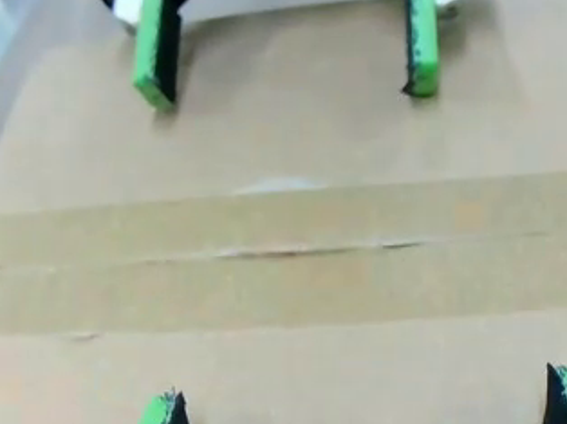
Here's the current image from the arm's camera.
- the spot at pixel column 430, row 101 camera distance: 0.206 m
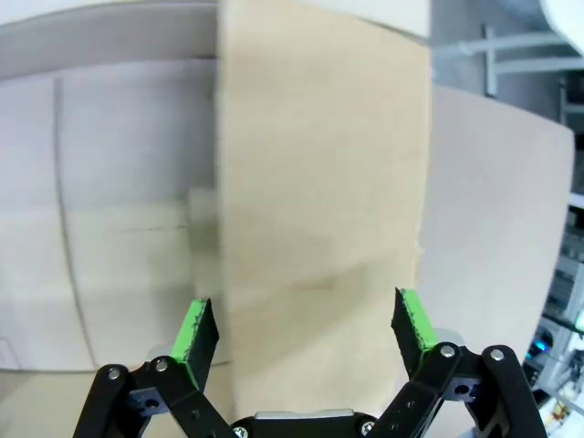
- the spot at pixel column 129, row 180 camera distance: 0.212 m
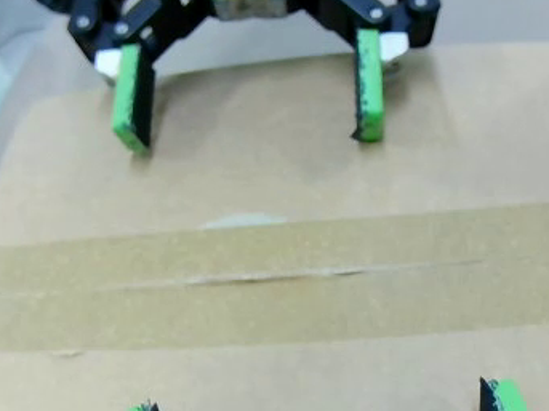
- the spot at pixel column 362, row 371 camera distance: 0.161 m
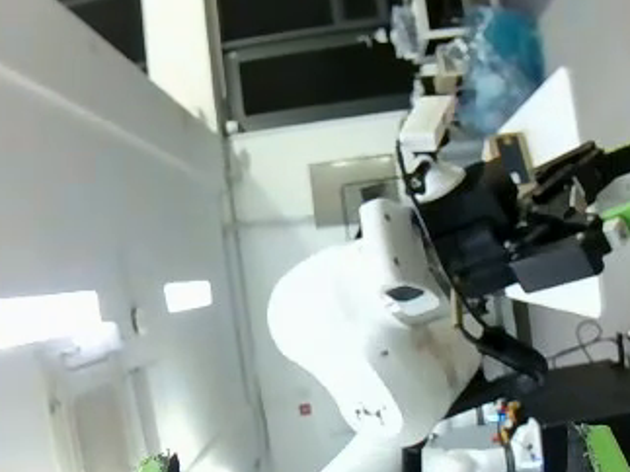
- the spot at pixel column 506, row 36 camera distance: 3.143 m
